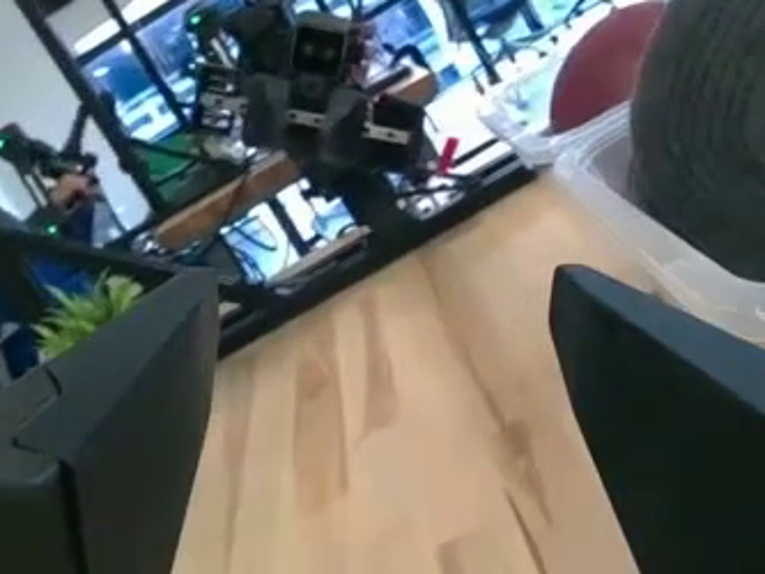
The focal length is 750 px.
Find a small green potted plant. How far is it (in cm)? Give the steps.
Pixel: (70, 313)
Endpoints: (38, 334), (122, 278)
Apparent size = √((122 - 38)² + (334 - 278)²) = 101 px
True size ≈ 8.2 cm
Distance = focal length · true size / apparent size = 750 · 8.2 / 101 = 60.9 cm
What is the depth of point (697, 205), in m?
0.270
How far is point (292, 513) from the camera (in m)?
0.471
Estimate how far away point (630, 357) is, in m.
0.083
